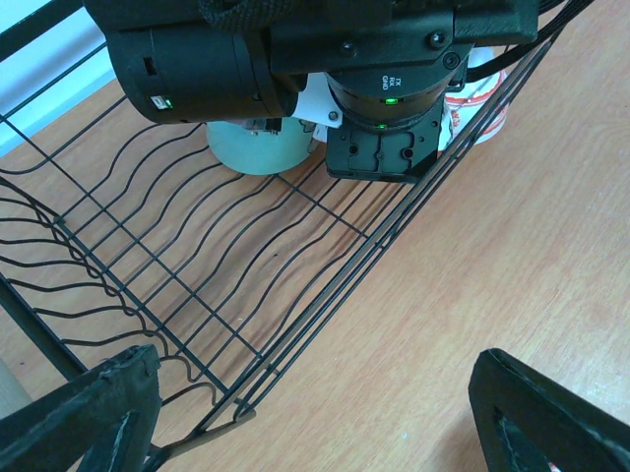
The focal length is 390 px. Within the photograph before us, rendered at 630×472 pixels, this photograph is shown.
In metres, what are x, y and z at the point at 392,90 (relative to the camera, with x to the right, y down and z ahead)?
(0.027, -0.047, 0.128)

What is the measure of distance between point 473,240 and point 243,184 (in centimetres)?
22.9

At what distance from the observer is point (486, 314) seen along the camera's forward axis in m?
0.326

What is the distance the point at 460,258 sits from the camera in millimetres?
348

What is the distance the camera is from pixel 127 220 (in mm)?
380

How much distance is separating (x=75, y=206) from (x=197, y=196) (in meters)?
0.126

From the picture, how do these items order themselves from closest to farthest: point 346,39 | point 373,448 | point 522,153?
point 346,39 < point 373,448 < point 522,153

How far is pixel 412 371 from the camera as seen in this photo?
31.1 centimetres

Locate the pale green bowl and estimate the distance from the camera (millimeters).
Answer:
[258, 147], 351 millimeters

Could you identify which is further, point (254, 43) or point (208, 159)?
point (208, 159)

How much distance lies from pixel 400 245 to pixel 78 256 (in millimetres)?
307

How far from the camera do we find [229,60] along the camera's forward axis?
132mm

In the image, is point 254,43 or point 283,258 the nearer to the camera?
point 254,43

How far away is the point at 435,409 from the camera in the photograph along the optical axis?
0.299 m

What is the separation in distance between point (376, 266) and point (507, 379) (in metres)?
0.273

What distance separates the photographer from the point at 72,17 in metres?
0.425

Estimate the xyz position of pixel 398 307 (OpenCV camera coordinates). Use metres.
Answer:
(0.075, 0.064, 0.333)

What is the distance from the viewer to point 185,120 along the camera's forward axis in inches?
6.23
